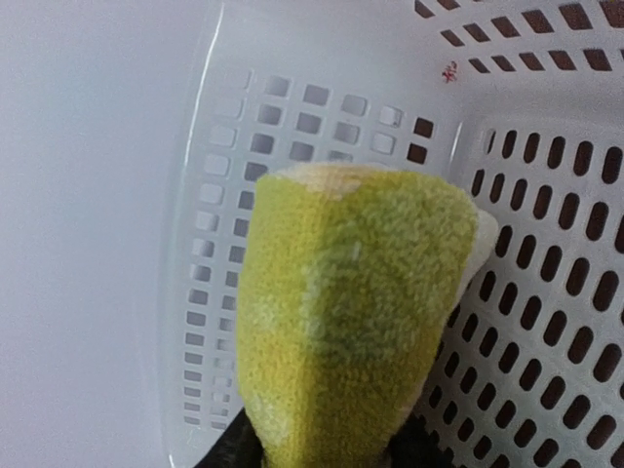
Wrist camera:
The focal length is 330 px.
how much further back is pixel (x=435, y=107) compared to the rolled lime-yellow towel at pixel (x=341, y=323)
Report lengths in mm.
49 mm
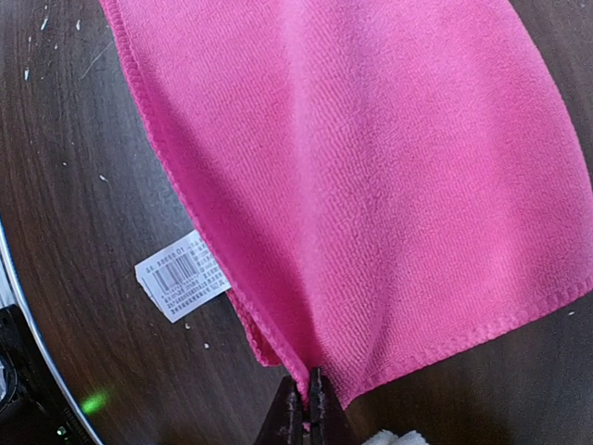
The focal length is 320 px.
how much further back is pixel (x=87, y=302) compared to pixel (x=234, y=121)
Report lengths in mm.
31 mm
